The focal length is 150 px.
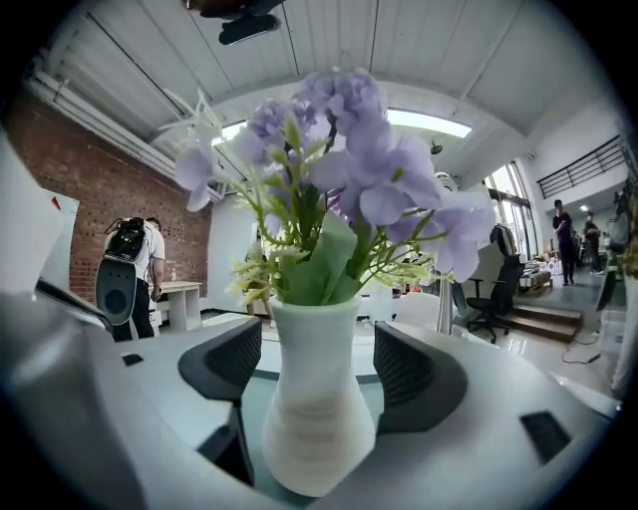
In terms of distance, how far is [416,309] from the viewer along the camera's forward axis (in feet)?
2.273

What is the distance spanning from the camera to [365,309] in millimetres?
2560

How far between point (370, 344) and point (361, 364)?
108 mm

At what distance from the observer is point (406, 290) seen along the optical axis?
2.710m

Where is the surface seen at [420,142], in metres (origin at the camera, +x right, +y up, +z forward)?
(0.089, 0.095, 0.100)

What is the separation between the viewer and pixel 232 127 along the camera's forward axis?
4.013 feet

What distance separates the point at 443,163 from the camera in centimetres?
220.3

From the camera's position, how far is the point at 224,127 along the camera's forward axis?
3.985 ft

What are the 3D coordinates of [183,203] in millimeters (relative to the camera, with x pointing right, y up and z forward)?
(-2548, 907, 2229)

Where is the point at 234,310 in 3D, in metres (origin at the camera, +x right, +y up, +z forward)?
(-1.694, -1.200, 2.722)

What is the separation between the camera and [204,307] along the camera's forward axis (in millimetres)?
2652

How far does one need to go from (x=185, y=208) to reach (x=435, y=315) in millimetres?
3691

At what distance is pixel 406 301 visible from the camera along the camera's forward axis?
32.00 inches

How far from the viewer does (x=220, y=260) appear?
2.871 meters

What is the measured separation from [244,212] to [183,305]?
210.5cm

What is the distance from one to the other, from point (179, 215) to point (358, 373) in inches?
132.92

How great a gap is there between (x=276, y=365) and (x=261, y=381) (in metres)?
0.059

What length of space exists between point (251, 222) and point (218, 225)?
824 mm
